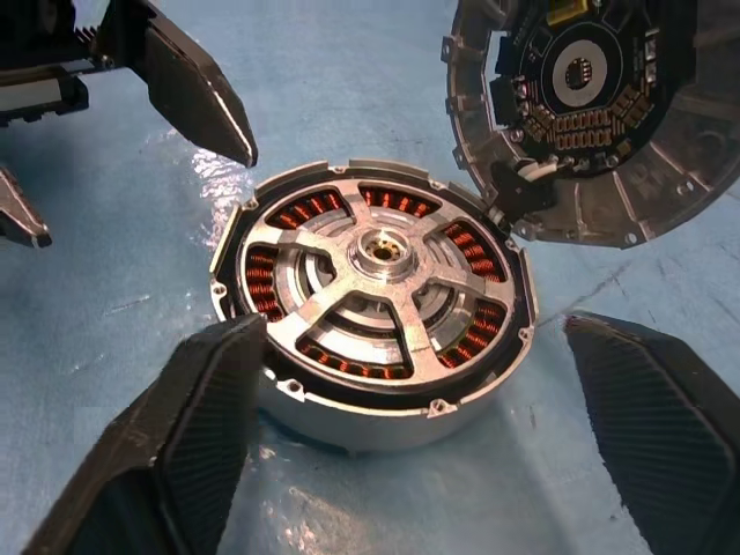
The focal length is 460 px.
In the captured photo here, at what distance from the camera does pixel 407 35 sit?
12.21 inches

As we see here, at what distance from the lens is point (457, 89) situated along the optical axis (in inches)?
5.84

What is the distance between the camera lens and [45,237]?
0.331 ft

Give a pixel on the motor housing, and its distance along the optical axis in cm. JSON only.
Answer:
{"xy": [348, 422], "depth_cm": 11.4}

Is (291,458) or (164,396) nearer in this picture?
(164,396)

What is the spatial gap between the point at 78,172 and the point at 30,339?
8.0 centimetres

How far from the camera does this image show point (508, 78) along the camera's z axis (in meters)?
0.136

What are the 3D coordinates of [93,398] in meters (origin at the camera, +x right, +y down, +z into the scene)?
(-0.078, 0.034, 0.131)

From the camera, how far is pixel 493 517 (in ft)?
0.413

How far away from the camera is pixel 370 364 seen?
120 millimetres

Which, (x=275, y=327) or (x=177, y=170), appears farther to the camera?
(x=177, y=170)

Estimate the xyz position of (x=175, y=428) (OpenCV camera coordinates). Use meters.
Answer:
(-0.026, 0.020, 0.062)

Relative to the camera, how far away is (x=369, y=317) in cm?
12.7

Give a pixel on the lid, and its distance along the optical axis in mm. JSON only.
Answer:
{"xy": [591, 115], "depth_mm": 119}

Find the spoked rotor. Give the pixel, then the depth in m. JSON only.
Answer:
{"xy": [382, 260], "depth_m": 0.133}

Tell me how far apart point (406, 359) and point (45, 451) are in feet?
0.326

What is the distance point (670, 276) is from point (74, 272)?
234 millimetres

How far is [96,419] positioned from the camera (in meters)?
0.128

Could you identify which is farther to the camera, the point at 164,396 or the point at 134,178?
the point at 134,178

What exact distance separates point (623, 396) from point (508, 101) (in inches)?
3.78
